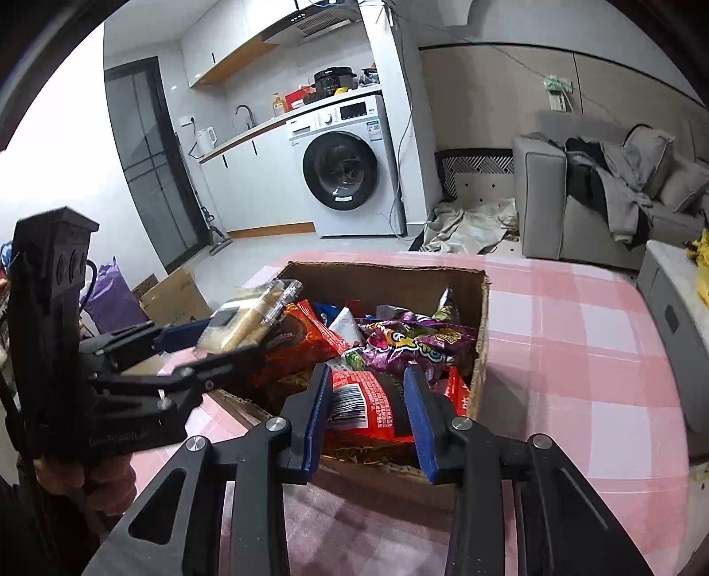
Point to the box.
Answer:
(480, 318)

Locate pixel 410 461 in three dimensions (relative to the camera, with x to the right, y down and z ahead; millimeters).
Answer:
(22, 77, 121)

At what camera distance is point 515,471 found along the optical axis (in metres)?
0.062

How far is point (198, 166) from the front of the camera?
2349 mm

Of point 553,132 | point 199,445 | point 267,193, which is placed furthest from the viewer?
point 267,193

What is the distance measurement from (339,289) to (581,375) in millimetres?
288

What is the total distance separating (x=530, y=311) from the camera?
31.9cm

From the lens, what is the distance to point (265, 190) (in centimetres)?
227.9

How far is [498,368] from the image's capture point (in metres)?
0.266

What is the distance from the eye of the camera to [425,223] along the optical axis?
158.9 cm

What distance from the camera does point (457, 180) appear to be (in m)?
2.150

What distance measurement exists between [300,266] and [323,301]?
1.83 inches

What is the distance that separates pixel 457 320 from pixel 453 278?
0.124 ft

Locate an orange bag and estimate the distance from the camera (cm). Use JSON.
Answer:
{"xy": [301, 336], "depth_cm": 20.8}

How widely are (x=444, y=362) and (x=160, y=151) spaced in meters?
3.262

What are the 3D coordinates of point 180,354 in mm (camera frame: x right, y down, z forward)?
(-330, 84, 396)

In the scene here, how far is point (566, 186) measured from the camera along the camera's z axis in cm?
91.4

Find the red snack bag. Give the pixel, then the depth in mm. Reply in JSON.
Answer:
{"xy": [367, 402], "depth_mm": 121}

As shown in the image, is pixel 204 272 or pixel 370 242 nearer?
pixel 370 242

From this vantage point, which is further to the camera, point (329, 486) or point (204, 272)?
point (204, 272)
